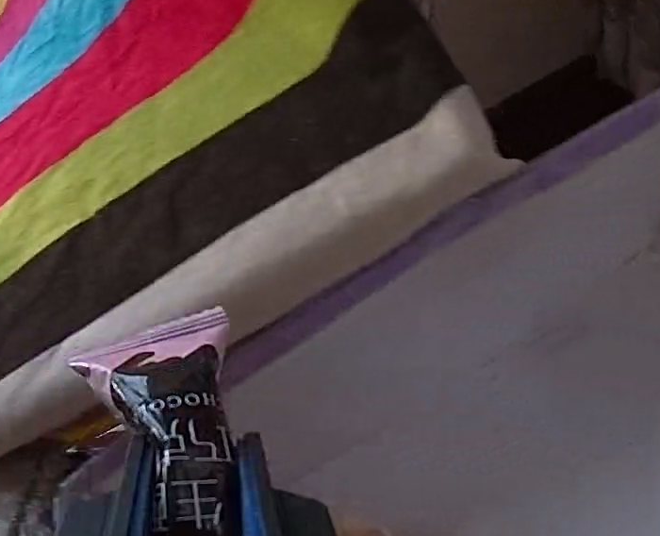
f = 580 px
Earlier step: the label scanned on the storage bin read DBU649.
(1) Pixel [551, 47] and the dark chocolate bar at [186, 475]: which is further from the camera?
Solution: pixel [551, 47]
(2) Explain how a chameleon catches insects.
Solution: A chameleon shoots out its long, sticky tongue to catch insects.
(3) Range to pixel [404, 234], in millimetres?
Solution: 175 millimetres
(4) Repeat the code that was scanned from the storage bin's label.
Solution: It was DBU649.
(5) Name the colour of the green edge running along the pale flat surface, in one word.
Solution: Purple
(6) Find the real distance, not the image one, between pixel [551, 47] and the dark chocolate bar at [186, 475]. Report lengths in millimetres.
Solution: 925 millimetres
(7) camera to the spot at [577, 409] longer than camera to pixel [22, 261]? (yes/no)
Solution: yes
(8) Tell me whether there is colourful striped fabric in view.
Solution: Yes, there is.
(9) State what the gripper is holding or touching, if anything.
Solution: The gripper is holding a small pink and dark brown snack packet.
